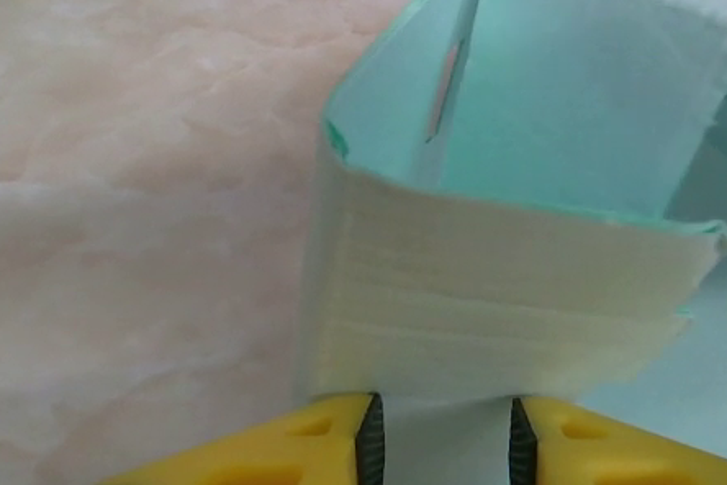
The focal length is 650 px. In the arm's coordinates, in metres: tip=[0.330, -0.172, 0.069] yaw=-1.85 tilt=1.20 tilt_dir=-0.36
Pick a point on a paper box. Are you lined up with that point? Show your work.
Paper box: at (585, 105)
Where the gripper would land if it went straight down: (448, 427)
Offset right in the picture: about 0.009 m
Offset up in the picture: about 0.027 m
Picture right, in the arm's axes = (cos(yaw), sin(yaw)) = (cos(-1.85), sin(-1.85)) = (-0.276, -0.961)
Picture up, in the arm's axes = (-sin(yaw), cos(yaw)) = (0.961, -0.276)
Move = offset right * picture right + offset up * picture up = 0.009 * (-0.276, -0.961) + 0.027 * (0.961, -0.276) = (0.023, -0.016) m
Goal = tip + move = (0.330, -0.172) + (0.023, -0.016) = (0.353, -0.188) m
Distance to move = sqrt(0.023^2 + (-0.016)^2) = 0.028 m
Lined up (within 0.02 m)? 0.028 >= 0.02, so no
